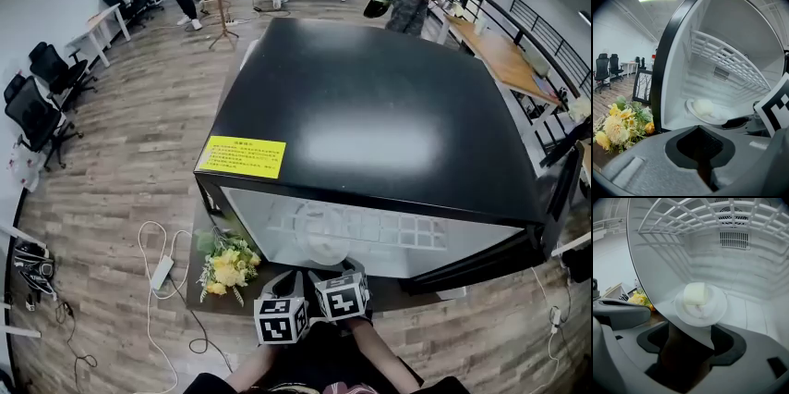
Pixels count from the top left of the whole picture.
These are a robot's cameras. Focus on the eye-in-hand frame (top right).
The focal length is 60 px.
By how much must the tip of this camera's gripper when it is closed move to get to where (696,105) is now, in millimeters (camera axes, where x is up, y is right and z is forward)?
(26, -5, 90)

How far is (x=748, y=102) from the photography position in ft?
0.73

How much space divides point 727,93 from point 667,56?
35.1cm

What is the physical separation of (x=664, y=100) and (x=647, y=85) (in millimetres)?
230

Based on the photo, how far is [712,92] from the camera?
1.025 feet

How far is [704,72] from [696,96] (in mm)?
137

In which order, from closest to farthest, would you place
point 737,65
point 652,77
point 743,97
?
point 652,77
point 737,65
point 743,97

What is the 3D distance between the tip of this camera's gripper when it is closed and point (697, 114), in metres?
0.07

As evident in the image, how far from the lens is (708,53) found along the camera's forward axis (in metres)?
0.15

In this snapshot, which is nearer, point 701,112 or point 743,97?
point 701,112

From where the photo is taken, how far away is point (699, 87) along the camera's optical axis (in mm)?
302

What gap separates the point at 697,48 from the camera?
0.462ft

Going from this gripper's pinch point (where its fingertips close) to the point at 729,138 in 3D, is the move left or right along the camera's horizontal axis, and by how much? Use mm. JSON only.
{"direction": "right", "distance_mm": 21}

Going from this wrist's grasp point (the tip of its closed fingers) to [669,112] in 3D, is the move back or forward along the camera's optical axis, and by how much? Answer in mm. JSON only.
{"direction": "forward", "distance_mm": 31}

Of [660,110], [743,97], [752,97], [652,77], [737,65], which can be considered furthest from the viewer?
[743,97]

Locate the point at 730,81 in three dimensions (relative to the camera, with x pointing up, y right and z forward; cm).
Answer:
(10.0, 22.4, 27.9)

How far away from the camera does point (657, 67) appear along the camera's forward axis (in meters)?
0.08

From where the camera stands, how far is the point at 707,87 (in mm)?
301

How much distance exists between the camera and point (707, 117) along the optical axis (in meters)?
0.18

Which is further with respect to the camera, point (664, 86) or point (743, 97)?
point (743, 97)

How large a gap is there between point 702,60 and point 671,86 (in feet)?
0.74

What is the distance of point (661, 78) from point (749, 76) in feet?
0.97

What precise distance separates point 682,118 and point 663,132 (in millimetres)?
67

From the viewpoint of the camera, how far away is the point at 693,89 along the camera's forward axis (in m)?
0.31

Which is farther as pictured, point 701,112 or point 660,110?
point 701,112

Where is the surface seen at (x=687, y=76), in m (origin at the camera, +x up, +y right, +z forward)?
(0.109, -0.021, 0.276)

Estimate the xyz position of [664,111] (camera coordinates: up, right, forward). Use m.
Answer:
(-0.026, -0.054, 0.112)
